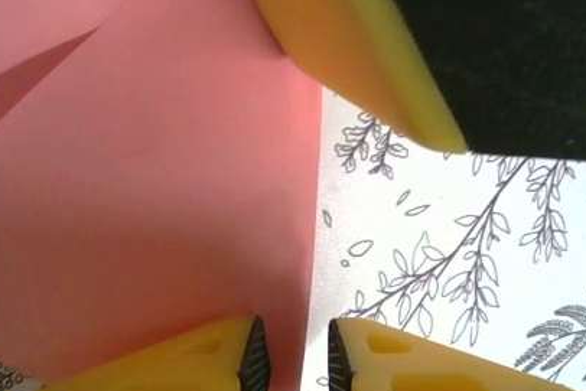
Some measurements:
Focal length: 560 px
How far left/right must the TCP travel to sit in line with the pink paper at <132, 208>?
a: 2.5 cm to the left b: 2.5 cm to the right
a
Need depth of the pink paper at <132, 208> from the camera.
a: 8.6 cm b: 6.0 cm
a
